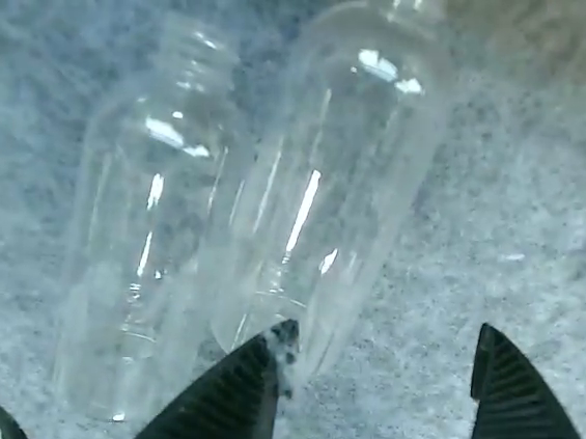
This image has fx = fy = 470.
To grasp the bottle at (169, 145), the gripper must open about 4.8 cm.
The depth at the bottle at (169, 145) is 14.2 cm.
